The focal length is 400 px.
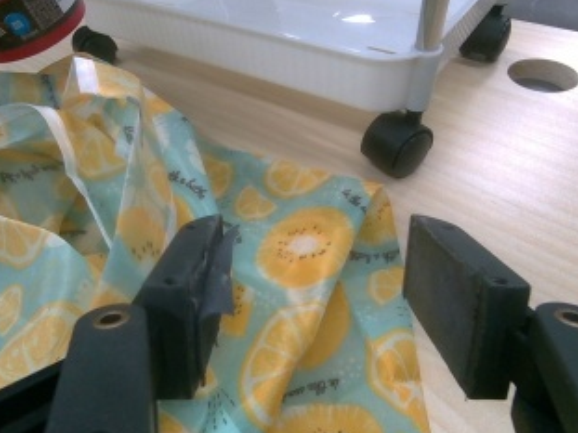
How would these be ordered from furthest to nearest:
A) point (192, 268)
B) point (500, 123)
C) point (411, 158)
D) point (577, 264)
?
point (500, 123) > point (411, 158) > point (577, 264) > point (192, 268)

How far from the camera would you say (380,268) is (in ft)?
0.69

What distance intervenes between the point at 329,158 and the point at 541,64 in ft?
0.67

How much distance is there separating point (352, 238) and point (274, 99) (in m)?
0.18

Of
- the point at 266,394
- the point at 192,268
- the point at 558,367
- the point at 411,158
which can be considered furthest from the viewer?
the point at 411,158

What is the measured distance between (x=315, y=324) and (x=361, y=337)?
0.03 metres

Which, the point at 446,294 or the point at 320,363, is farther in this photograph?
the point at 320,363

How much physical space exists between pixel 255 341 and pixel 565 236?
177mm

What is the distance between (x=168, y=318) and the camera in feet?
0.24

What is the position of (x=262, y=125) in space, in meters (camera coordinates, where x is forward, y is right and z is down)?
(0.299, -0.019, -0.067)

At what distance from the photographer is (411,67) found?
0.21 metres

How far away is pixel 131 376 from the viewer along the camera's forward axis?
0.06 metres

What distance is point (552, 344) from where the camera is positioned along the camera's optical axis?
6.1cm

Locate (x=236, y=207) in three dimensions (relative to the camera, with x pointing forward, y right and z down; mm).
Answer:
(227, -29, -5)

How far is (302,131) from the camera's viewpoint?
0.29 m

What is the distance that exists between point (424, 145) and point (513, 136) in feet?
0.25

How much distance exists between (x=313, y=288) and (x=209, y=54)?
0.648ft

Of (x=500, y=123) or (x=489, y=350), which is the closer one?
(x=489, y=350)

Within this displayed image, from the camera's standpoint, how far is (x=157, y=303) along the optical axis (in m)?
0.07

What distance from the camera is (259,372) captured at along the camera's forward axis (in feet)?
0.47

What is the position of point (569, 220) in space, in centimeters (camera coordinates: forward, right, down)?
(22.6, 15.5, 0.2)

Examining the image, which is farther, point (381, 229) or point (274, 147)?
point (274, 147)

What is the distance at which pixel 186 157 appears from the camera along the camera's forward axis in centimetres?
19.7
